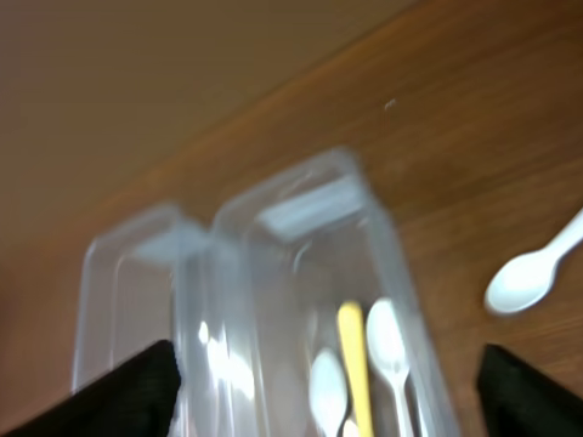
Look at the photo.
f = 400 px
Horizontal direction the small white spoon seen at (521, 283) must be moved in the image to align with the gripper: left.
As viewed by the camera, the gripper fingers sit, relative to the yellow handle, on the left.
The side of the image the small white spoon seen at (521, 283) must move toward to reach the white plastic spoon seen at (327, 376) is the left.
